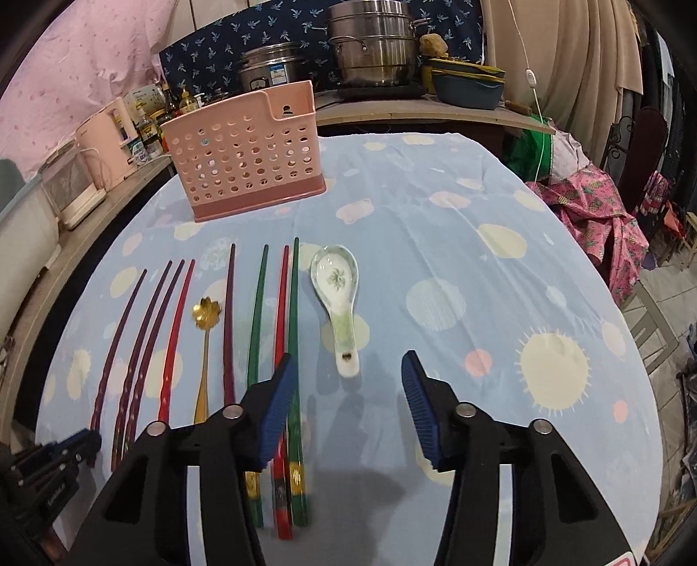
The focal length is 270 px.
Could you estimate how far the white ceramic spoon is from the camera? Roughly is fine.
About 23 centimetres.

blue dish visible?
yep

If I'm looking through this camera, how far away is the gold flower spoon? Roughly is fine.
Around 21 centimetres.

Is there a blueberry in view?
nope

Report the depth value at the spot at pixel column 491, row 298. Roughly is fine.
Somewhere near 19 centimetres.

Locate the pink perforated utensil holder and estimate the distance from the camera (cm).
column 248, row 157, 27 centimetres

